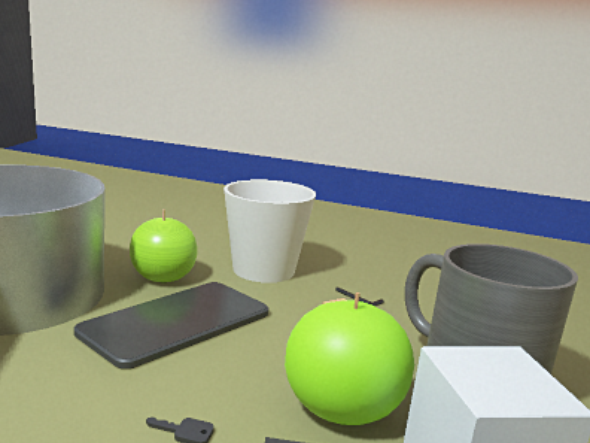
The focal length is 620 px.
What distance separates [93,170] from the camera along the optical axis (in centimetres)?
97.2

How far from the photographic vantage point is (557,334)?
1.318 ft

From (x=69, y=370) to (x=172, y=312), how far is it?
0.105 m

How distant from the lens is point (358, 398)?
351 mm

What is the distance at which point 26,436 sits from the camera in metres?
0.336

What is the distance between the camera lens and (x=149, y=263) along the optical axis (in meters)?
0.541

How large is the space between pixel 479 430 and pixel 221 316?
24.9 cm

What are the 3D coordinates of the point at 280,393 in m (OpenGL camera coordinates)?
(-0.009, -0.115, -0.411)

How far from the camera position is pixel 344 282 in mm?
611

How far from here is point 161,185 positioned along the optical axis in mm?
915

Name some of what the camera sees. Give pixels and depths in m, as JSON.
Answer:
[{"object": "cup", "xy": [267, 227], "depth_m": 0.567}, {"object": "box", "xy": [496, 415], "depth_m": 0.293}, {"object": "mug", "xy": [493, 303], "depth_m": 0.388}]

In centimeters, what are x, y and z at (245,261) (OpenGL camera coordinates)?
(-4.8, -3.9, -58.8)

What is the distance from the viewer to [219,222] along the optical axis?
762 millimetres
